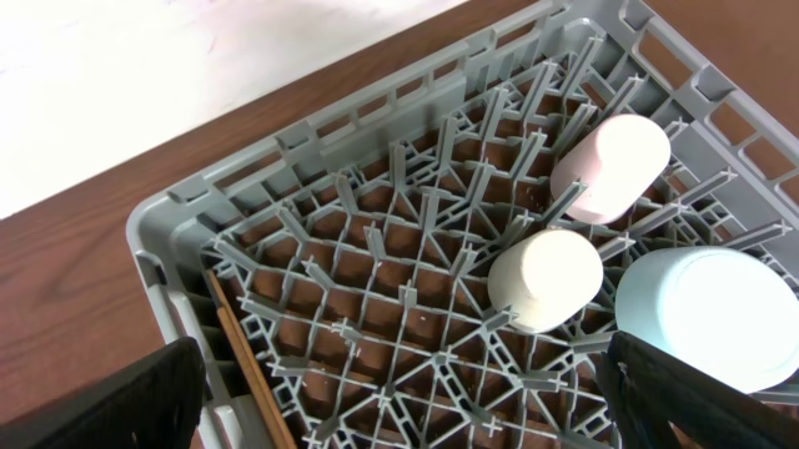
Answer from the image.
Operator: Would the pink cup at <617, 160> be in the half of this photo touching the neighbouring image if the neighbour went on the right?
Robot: yes
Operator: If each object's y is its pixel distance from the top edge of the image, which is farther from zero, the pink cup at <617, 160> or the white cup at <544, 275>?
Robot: the white cup
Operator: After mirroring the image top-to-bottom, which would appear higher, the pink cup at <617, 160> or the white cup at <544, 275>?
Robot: the white cup
